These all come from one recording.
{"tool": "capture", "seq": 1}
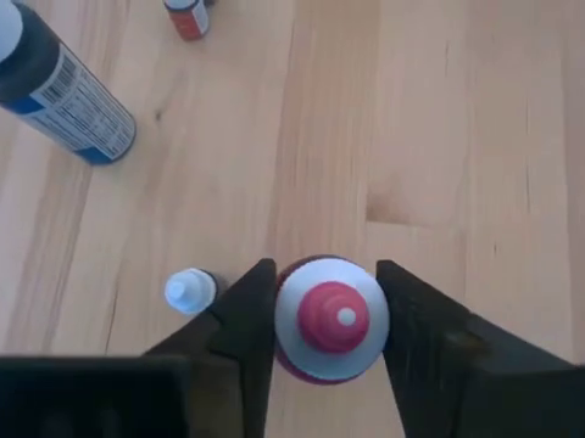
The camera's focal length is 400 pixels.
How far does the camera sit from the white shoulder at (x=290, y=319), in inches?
3.4
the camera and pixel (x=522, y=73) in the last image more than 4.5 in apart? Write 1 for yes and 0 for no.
1
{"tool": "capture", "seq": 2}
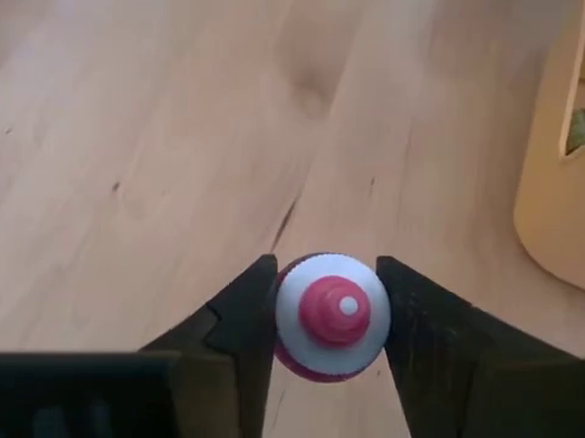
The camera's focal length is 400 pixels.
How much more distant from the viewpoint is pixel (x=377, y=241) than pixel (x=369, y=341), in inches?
3.8
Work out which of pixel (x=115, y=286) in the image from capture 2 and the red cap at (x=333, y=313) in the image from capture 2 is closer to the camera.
red cap at (x=333, y=313) in the image from capture 2
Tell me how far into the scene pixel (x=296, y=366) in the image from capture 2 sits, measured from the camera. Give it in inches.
3.4
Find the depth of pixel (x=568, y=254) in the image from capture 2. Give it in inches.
6.6
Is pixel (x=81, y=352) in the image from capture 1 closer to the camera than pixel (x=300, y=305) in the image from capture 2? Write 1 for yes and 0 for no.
0
